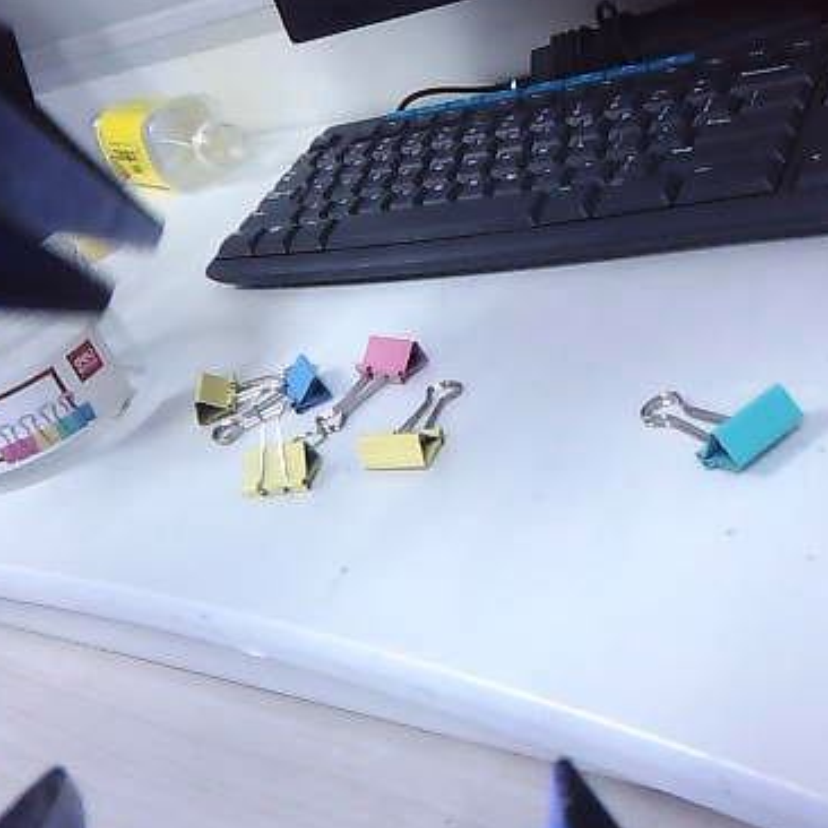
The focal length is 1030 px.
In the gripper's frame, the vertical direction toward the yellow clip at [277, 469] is down.
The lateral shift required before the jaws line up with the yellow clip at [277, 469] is 0.05 m left.
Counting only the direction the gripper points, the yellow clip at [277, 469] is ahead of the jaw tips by 0.23 m.
